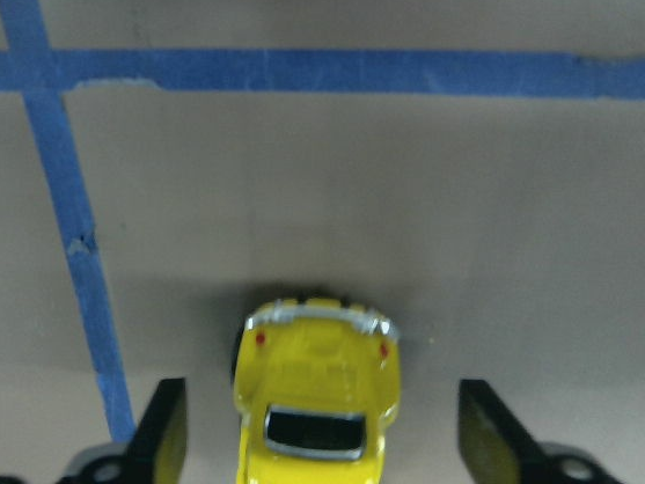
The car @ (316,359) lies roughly 0.8 inches from the fingertips.
